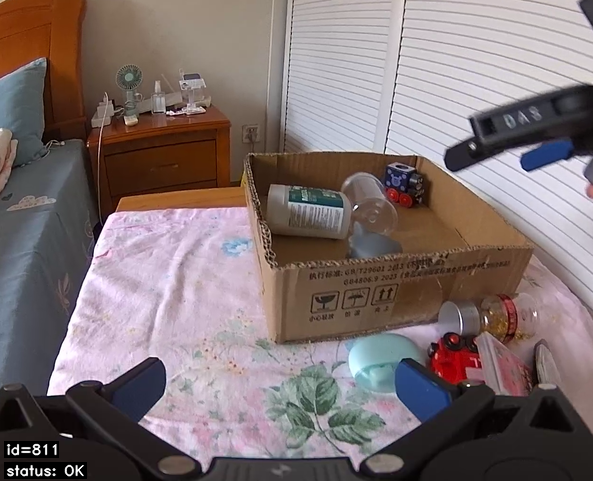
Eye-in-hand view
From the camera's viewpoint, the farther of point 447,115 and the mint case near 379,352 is point 447,115.
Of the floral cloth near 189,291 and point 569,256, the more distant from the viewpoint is point 569,256.
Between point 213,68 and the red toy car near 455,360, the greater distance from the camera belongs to point 213,68.
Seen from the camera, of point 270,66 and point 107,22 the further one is point 270,66.
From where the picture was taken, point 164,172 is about 1119mm away.
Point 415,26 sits 689mm from the camera.
